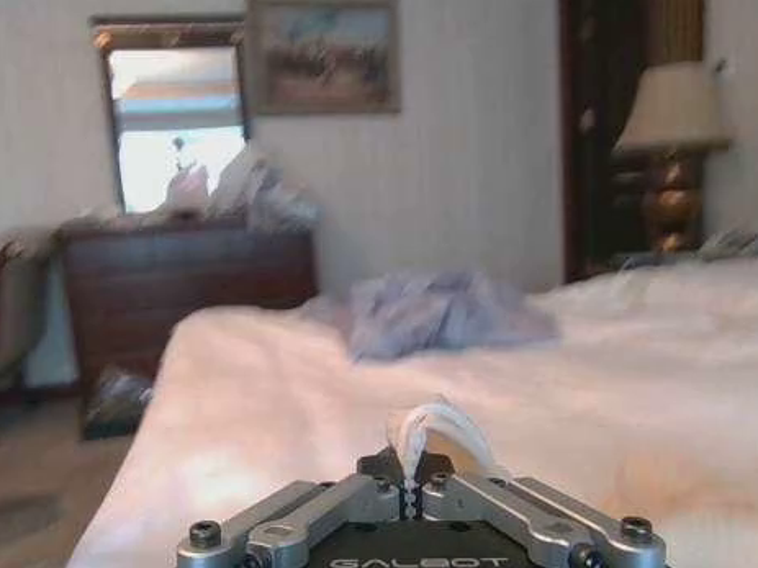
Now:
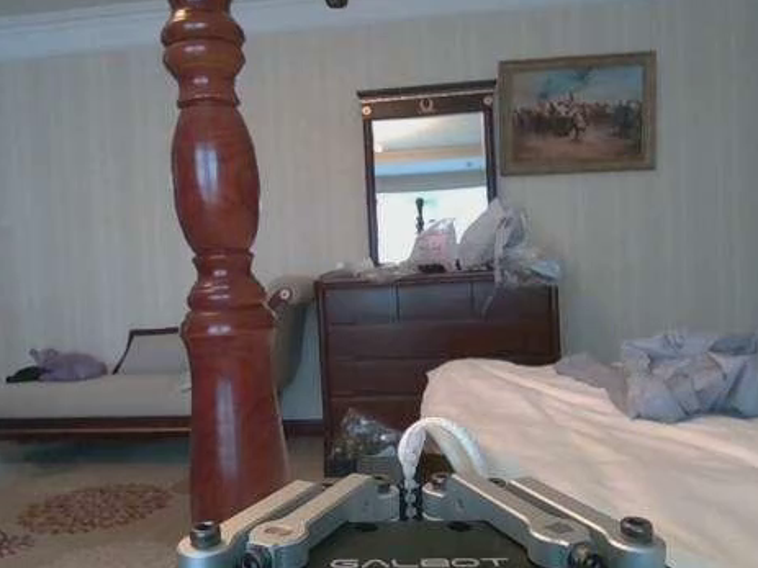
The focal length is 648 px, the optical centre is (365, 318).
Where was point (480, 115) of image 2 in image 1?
[230, 51]
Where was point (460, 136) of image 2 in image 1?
[211, 72]
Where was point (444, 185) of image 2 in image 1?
[195, 124]
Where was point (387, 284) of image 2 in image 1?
[137, 233]
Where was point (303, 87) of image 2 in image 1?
[23, 6]
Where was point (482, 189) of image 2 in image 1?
[236, 129]
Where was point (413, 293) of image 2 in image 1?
[166, 242]
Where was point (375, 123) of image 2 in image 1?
[115, 54]
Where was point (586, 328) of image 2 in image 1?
[345, 268]
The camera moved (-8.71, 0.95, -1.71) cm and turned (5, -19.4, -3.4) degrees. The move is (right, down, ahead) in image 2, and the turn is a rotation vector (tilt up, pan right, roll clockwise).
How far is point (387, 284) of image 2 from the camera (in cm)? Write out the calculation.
Same point in image 1: (137, 233)
Lens distortion: small
With the camera's turn undone = (137, 233) rotated by (-5, 19.4, 3.4) degrees = (369, 287)
Disparity in x = 369 - 387 = -18 px
Pixels from centre = 369 - 365 = 4 px
Depth = (focal length * move right - pixels from centre * move ahead) / disparity = (648 * (-8.71) - 4 * (-1.71)) / (-18) = (-5644.08 - (-6.84)) / (-18) = -5637.24 / (-18) = 313.2 cm
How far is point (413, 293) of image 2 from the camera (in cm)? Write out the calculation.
Same point in image 1: (166, 242)
Lens distortion: small
With the camera's turn undone = (166, 242) rotated by (-5, 19.4, 3.4) degrees = (395, 297)
Disparity in x = 395 - 413 = -18 px
Pixels from centre = 395 - 365 = 30 px
Depth = (focal length * move right - pixels from centre * move ahead) / disparity = (648 * (-8.71) - 30 * (-1.71)) / (-18) = (-5644.08 - (-51.3)) / (-18) = -5592.78 / (-18) = 310.7 cm
